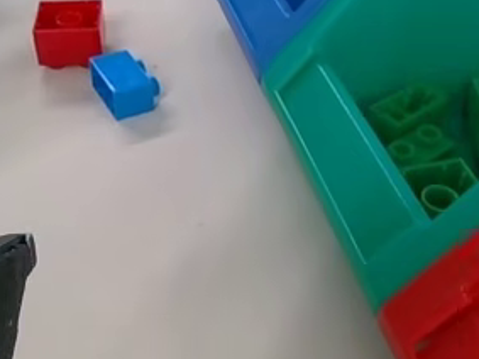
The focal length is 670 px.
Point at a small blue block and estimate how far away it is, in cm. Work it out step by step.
Location: (124, 83)
Opposite edges: (102, 54), (145, 111)
Span in the image = √((145 − 102)² + (111 − 54)²) = 71 px
Actual span ≈ 3.4 cm
Depth = focal length × actual span ÷ span in the image = 670 × 3.4 ÷ 71 = 32.1 cm
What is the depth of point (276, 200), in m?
0.265
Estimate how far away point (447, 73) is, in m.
0.282
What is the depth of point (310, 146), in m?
0.239
